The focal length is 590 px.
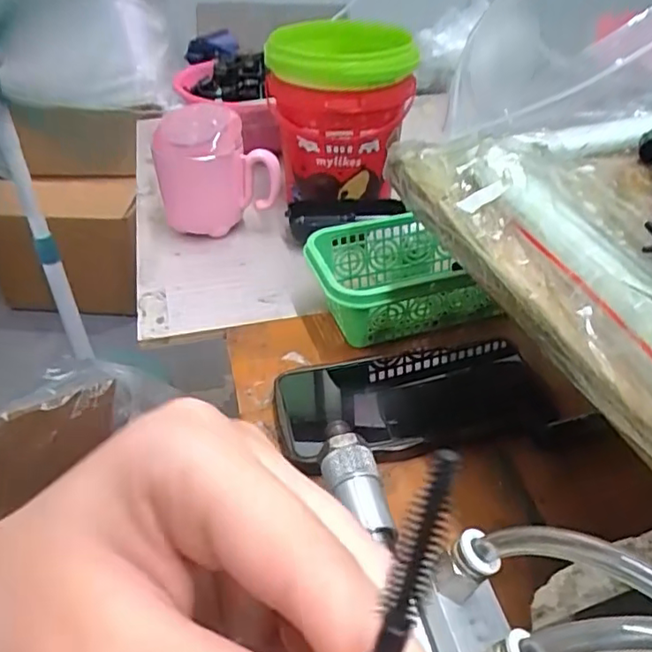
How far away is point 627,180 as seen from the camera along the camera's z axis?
12.74 inches

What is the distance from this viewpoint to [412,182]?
0.340 m

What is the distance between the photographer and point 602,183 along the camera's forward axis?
30.8cm

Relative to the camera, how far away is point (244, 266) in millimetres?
519

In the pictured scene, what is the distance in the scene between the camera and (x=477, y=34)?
48.4cm

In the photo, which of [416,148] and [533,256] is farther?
[416,148]

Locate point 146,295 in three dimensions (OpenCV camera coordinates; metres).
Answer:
(-0.147, -0.025, 0.484)

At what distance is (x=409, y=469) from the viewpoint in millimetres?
342

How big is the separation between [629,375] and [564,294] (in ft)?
0.156

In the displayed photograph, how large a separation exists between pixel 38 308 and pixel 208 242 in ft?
4.146

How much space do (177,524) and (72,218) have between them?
5.204ft

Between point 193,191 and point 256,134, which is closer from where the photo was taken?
point 193,191

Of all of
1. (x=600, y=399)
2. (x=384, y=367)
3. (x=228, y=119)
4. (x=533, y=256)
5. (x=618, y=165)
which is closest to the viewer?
(x=600, y=399)

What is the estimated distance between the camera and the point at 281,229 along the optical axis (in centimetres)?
55.7

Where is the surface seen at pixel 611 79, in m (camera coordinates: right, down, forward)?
(0.194, -0.167, 0.402)

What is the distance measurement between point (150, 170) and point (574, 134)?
1.623 feet

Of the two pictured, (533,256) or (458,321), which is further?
(458,321)

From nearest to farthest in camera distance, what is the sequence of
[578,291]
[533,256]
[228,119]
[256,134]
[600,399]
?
[600,399]
[578,291]
[533,256]
[228,119]
[256,134]

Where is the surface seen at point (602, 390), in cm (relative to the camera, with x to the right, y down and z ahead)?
(9.4, 2.2, 20.2)

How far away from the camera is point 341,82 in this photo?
484 millimetres

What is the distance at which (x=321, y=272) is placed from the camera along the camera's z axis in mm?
380

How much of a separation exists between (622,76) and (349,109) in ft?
0.666

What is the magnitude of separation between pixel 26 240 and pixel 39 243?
1.343 ft
